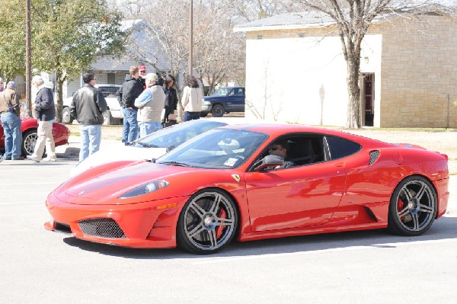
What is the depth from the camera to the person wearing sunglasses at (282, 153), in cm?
880.5
